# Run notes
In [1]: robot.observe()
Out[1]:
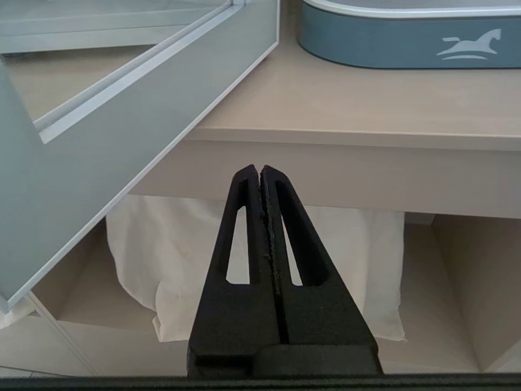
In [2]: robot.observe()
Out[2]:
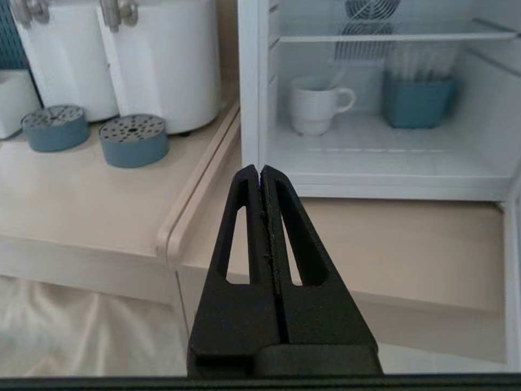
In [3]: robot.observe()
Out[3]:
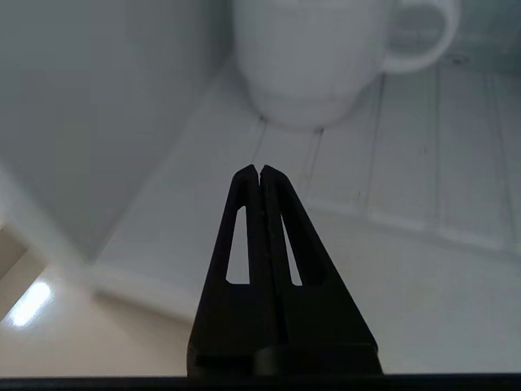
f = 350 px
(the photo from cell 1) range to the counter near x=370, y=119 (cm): 32.4
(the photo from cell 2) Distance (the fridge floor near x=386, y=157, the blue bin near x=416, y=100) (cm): 11.2
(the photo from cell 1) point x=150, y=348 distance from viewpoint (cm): 72.8
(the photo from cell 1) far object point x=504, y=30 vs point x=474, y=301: point x=474, y=301
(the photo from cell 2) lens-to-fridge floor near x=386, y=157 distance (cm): 50.4
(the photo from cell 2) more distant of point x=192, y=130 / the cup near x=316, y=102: point x=192, y=130
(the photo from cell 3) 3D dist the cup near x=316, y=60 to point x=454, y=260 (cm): 10.1
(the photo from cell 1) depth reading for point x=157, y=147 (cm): 24.2
